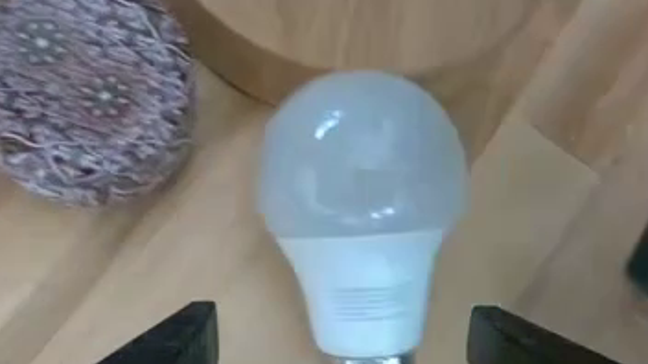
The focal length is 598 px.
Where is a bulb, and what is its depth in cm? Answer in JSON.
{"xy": [362, 230], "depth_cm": 15.8}
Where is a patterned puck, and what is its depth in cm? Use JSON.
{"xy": [76, 85], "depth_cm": 15.3}
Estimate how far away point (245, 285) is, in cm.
18.4
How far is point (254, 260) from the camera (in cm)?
18.6
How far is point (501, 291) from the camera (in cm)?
19.4
